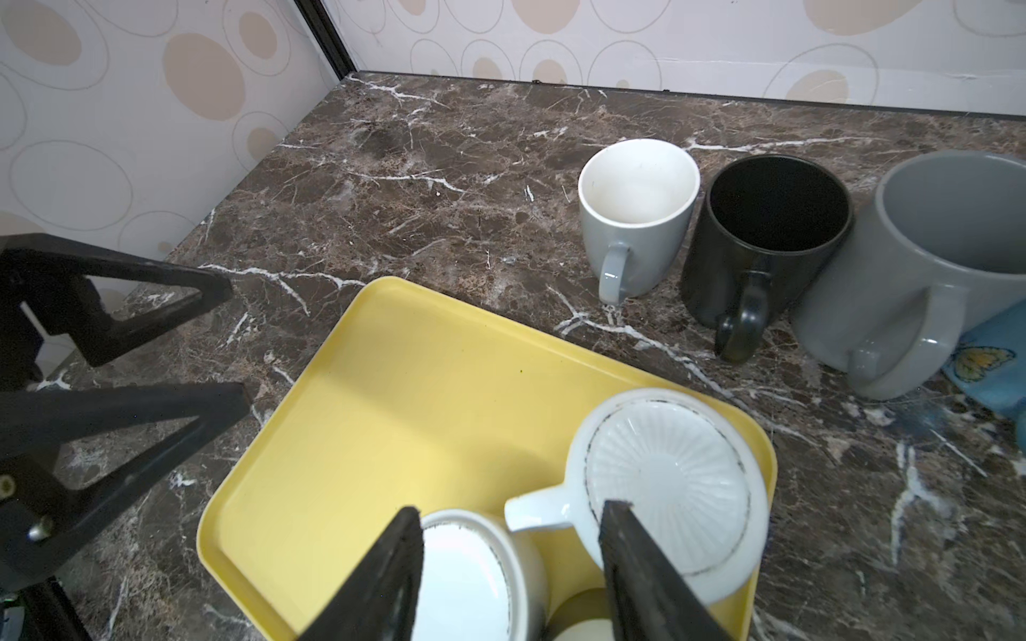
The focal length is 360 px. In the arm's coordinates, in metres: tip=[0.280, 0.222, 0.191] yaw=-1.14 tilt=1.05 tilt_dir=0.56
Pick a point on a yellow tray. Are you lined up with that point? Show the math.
Yellow tray: at (389, 389)
Spot straight below the gripper: (568, 545)
Gap right in the image ~ -0.152 m
Gap up in the image ~ 0.117 m
Image right, in the arm's axes = (cos(yaw), sin(yaw)) = (cos(-1.14), sin(-1.14)) = (0.418, -0.909)
Image up, in the arm's axes = (-sin(yaw), cos(yaw)) = (0.909, 0.418)
Move = gap right * image right + gap up * image up = -0.152 * (0.418, -0.909) + 0.117 * (0.909, 0.418) = (0.043, 0.187) m
Target = tip + move = (0.280, 0.222) + (0.043, 0.187) = (0.323, 0.409) m
Length of the move = sqrt(0.043**2 + 0.187**2) = 0.192 m
Lined up (within 0.02 m)? 0.192 >= 0.02, so no
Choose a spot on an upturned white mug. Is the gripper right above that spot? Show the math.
Upturned white mug: at (666, 471)
Spot straight below the gripper: (568, 545)
Gap right in the image ~ 0.056 m
Gap up in the image ~ 0.025 m
Image right, in the arm's axes = (cos(yaw), sin(yaw)) = (cos(-1.14), sin(-1.14)) = (0.418, -0.909)
Image up, in the arm's axes = (-sin(yaw), cos(yaw)) = (0.909, 0.418)
Move = gap right * image right + gap up * image up = 0.056 * (0.418, -0.909) + 0.025 * (0.909, 0.418) = (0.046, -0.040) m
Target = tip + move = (0.280, 0.222) + (0.046, -0.040) = (0.326, 0.182) m
Length of the move = sqrt(0.046**2 + (-0.040)**2) = 0.061 m
Lined up (within 0.02 m)? 0.061 >= 0.02, so no
